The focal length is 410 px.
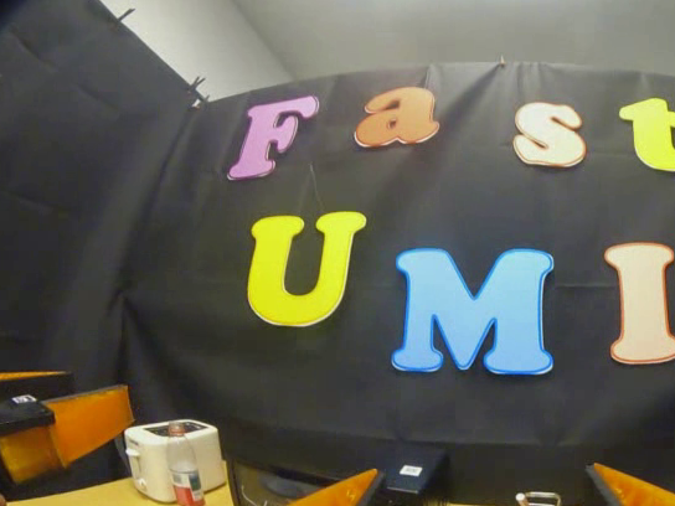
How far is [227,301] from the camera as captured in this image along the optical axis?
111.1cm

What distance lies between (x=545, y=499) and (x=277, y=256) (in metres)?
0.907

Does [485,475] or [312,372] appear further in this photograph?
[312,372]

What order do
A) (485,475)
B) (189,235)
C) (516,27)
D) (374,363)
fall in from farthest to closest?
(516,27) > (189,235) > (374,363) > (485,475)

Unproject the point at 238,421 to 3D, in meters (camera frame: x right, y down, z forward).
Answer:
(-0.302, 0.489, 0.987)

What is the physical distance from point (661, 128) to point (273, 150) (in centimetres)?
116.0

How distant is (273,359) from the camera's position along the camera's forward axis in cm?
99.4

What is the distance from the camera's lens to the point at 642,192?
739 millimetres

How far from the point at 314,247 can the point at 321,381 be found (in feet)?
1.243

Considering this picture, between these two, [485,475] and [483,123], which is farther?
[483,123]

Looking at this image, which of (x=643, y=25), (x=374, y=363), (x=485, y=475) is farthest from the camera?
(x=643, y=25)

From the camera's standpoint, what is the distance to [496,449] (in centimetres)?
68.8

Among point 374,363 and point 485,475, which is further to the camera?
point 374,363

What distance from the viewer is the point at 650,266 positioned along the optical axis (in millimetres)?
673

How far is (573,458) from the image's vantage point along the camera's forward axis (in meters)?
0.611

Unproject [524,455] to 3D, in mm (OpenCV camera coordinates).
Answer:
(360, 478, 659)

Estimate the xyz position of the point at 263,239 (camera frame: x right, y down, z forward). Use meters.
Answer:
(-0.212, -0.045, 1.124)

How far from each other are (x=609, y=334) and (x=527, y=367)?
19.7cm

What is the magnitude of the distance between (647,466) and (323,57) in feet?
10.874

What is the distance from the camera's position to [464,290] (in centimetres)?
82.7

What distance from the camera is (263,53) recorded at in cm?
280.0

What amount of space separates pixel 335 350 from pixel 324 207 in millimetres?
421

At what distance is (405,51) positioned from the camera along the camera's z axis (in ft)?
8.602
